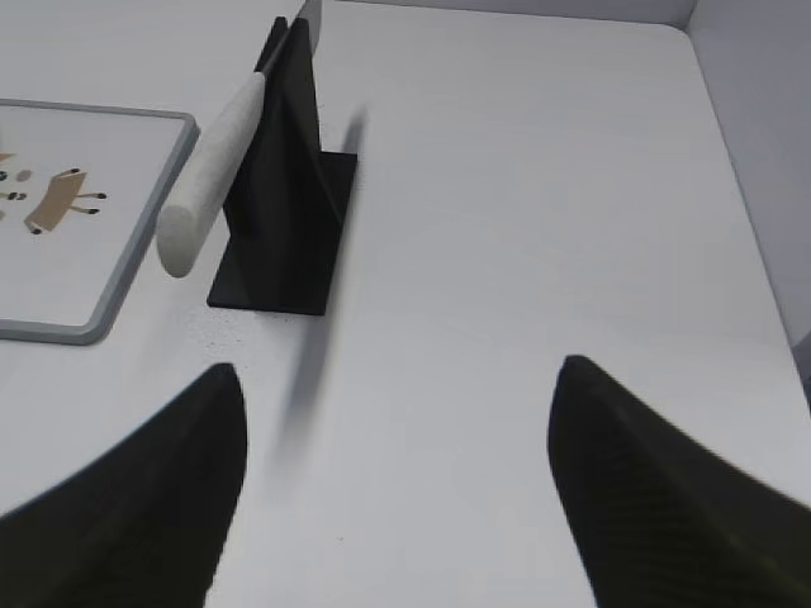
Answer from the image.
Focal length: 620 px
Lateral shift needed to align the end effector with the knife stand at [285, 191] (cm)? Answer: 6.9 centimeters to the left
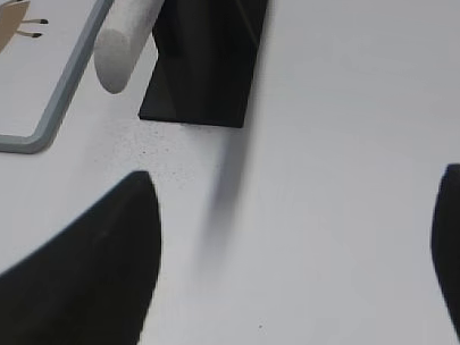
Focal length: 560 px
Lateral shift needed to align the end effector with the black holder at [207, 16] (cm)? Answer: 6.2 centimeters to the left
